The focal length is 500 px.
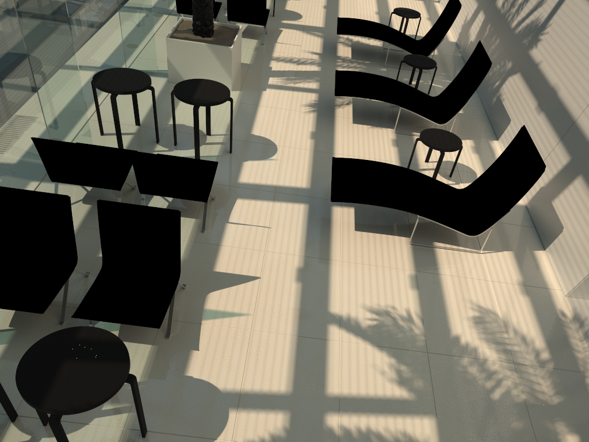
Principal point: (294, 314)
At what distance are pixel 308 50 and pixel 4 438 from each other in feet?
28.2

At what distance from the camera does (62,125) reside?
571 centimetres

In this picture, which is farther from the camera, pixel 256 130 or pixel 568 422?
pixel 256 130

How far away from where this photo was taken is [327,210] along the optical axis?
601cm

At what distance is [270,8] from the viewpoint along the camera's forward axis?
10.9m

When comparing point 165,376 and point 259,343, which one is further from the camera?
point 259,343

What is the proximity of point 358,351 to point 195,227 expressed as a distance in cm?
232

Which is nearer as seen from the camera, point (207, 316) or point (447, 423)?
point (447, 423)

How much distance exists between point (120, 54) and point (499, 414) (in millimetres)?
7365

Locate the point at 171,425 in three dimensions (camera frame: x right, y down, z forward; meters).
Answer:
(-0.95, 0.85, 3.85)

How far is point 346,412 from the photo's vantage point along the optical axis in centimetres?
410

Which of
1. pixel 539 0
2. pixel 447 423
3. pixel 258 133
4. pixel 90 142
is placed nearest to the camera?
pixel 447 423

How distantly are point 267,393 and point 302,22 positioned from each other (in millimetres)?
9298

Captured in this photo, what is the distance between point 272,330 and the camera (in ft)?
15.2

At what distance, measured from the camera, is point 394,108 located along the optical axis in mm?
8159

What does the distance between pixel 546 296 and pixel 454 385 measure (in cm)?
181

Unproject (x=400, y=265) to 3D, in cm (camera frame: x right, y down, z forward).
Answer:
(115, -53, 546)

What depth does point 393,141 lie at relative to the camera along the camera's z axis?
737cm

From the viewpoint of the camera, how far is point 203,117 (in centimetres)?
723

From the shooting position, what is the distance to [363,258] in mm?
5477

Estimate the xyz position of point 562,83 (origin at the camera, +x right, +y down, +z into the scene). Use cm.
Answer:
(350, -301, 655)

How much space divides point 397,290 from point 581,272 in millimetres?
1966

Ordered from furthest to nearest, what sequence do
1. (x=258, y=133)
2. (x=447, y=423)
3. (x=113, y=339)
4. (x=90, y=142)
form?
(x=258, y=133) > (x=90, y=142) > (x=447, y=423) > (x=113, y=339)
